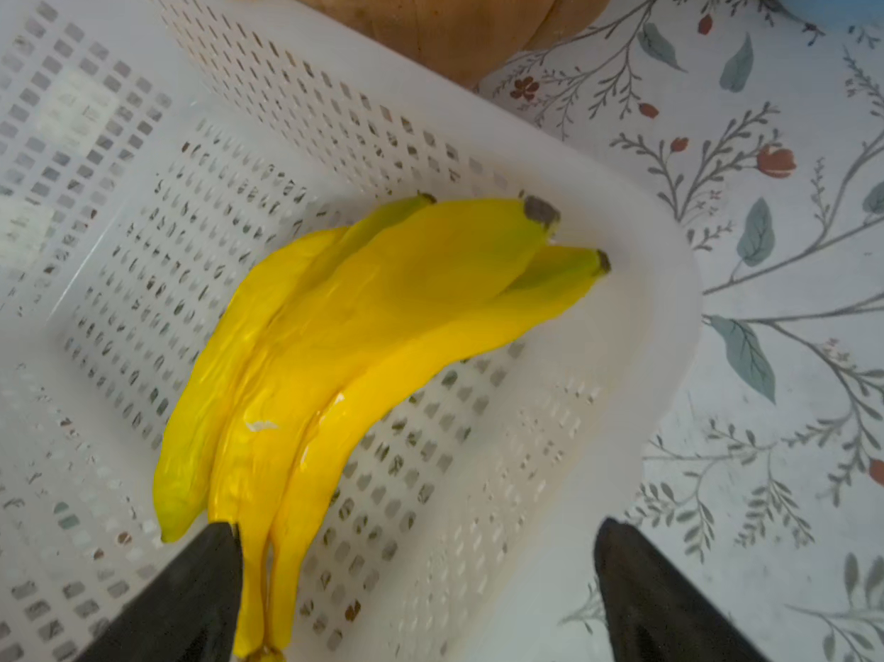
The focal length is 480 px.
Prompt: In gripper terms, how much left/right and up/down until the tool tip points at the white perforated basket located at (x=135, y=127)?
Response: 7.4 in to the left and 1.4 in up should do it.

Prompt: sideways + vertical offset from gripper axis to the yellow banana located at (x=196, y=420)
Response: Aligning the claw with the yellow banana located at (x=196, y=420) in the tool frame takes 4.2 in to the left and 2.6 in down.

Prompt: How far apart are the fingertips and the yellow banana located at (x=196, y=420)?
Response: 6.6 in away.

